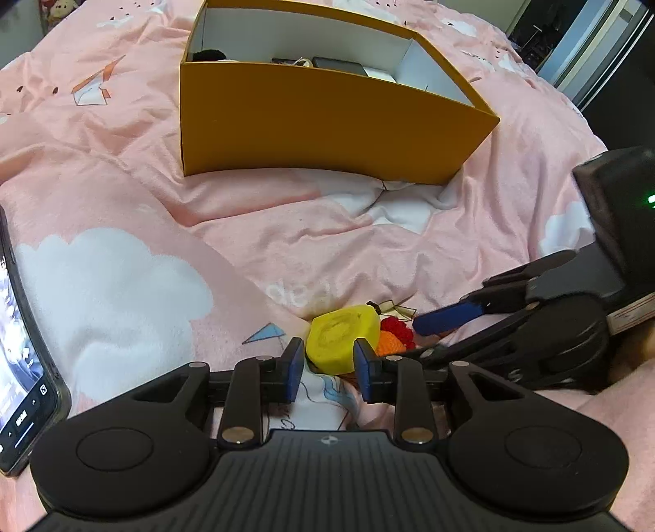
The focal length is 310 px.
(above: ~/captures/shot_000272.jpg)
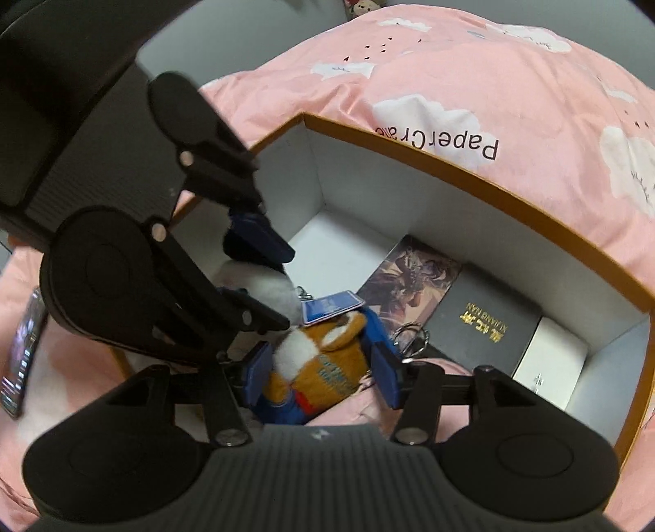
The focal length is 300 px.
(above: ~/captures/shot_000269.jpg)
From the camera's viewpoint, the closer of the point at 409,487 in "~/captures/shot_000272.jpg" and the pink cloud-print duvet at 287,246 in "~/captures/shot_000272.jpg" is the point at 409,487 in "~/captures/shot_000272.jpg".
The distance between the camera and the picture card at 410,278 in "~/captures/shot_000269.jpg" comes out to 22.6 cm.
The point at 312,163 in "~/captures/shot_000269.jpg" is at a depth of 25.3 cm.
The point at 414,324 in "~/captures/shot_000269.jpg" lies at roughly 20.6 cm from the camera.
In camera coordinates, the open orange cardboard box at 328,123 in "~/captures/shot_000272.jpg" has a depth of 21.9 cm.
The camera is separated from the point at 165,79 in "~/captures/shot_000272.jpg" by 25.6 cm.
